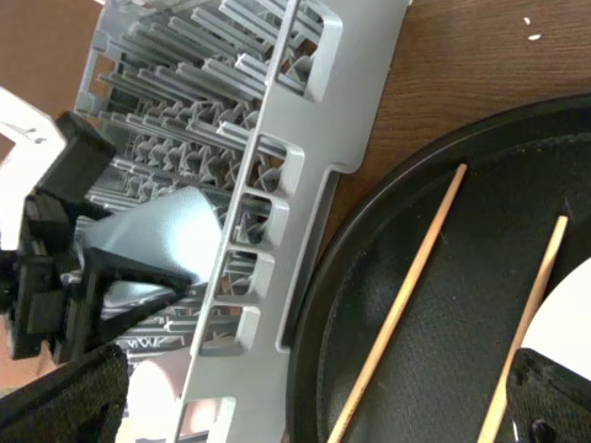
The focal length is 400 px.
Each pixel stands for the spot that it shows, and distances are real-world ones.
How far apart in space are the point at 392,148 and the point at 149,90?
43.0cm

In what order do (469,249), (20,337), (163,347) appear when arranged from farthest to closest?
(163,347)
(469,249)
(20,337)

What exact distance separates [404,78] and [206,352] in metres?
0.254

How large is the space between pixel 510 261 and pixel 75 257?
0.829 feet

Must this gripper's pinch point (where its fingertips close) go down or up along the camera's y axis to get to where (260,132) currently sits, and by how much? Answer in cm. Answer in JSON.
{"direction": "up", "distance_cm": 9.3}

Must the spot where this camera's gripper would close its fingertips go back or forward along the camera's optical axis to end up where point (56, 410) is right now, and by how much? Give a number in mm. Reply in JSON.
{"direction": "back", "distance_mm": 23}

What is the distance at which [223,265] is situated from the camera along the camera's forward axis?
0.888 feet

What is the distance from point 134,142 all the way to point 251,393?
1.540ft

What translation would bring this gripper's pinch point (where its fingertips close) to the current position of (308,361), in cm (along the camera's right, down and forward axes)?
(0.6, 7.7, 22.3)

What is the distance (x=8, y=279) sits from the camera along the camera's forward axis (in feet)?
0.739

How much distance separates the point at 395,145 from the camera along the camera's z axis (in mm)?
305

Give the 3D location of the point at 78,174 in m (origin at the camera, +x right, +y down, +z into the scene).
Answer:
(-0.120, -0.026, 0.227)

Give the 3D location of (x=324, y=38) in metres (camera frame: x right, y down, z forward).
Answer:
(0.021, -0.131, 0.284)

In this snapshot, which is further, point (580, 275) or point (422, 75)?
point (422, 75)

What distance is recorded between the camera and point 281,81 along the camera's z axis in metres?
0.269

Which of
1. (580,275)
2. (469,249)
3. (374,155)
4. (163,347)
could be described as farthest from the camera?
(163,347)

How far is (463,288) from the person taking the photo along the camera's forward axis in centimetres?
24.7

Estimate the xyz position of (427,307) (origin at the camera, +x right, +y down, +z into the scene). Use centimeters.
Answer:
(8.9, 5.7, 26.3)

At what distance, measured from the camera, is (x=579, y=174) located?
0.210 metres

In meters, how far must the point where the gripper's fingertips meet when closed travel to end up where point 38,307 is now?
0.184

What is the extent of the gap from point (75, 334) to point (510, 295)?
24.4cm

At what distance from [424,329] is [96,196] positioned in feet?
1.774

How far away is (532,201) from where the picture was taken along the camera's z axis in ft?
0.740

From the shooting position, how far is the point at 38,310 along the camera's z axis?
21.6cm

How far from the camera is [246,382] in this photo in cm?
30.2

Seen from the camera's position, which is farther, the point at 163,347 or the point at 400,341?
the point at 163,347
